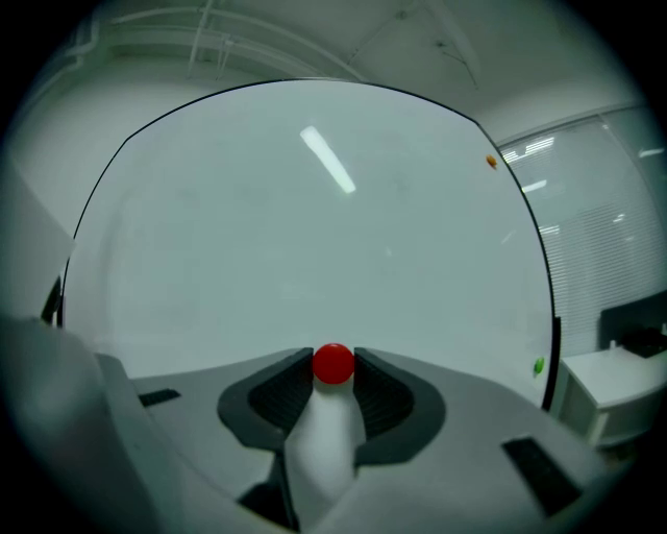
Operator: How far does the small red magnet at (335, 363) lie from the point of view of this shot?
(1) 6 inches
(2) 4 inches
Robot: (2)
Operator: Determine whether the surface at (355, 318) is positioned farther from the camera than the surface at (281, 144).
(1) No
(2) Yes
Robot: (1)
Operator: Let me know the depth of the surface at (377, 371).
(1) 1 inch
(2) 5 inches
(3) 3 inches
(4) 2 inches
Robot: (3)
